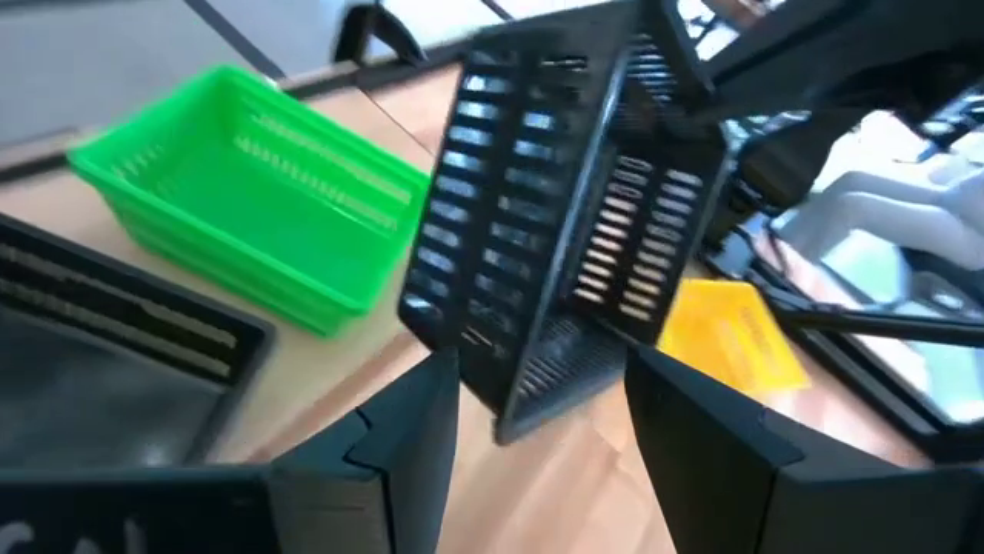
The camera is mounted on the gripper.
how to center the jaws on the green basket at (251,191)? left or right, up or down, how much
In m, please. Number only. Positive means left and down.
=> 0.170, -0.001
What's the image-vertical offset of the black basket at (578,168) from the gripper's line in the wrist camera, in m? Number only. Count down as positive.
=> -0.042
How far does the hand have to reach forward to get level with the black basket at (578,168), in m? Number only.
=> 0.013
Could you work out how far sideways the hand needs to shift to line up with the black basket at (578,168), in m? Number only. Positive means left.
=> -0.007
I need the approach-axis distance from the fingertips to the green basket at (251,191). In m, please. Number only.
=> 0.225
